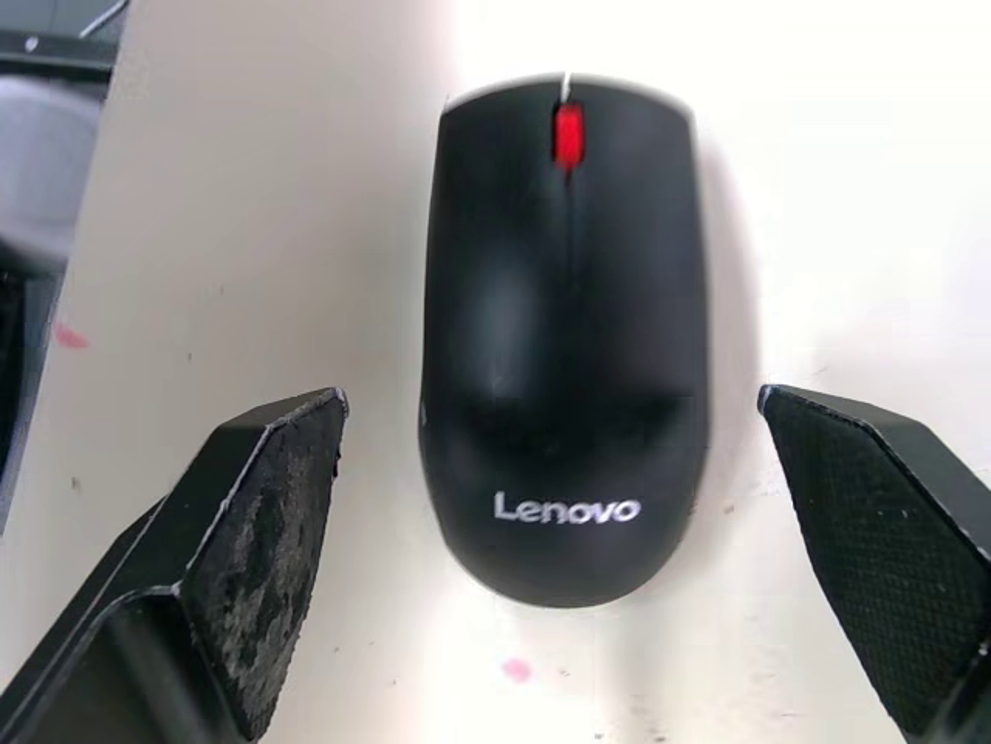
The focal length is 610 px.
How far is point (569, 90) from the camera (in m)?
0.122
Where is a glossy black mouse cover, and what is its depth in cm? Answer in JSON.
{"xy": [565, 391], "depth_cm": 10.9}
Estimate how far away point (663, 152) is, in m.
0.124
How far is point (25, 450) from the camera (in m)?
0.141
